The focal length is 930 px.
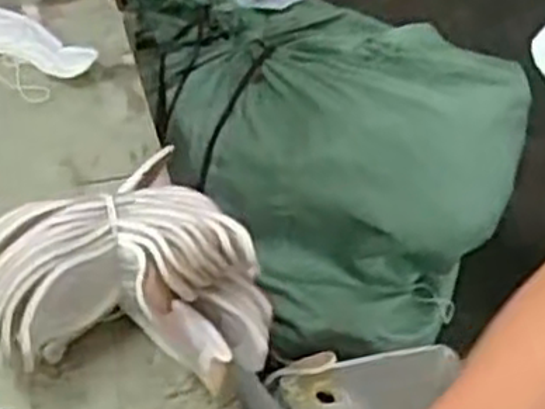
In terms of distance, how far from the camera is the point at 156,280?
2.232 feet

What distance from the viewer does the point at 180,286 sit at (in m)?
0.713

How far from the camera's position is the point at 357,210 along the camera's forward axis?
127.0cm

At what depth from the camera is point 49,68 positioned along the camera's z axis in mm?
1045

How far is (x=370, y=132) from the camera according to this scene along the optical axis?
4.172 feet

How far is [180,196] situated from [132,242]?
55mm

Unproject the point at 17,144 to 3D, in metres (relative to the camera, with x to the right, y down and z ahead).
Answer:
(-0.271, -0.064, 0.955)

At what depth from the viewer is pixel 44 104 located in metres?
1.011

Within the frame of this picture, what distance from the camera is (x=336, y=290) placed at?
138.2 centimetres

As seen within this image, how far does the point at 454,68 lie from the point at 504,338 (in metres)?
0.921

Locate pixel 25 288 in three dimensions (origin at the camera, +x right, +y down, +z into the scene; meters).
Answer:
(-0.187, 0.064, 0.682)

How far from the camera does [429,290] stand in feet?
4.749

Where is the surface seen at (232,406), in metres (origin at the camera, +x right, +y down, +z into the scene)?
(-0.035, 0.163, 0.754)

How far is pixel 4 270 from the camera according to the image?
0.699m
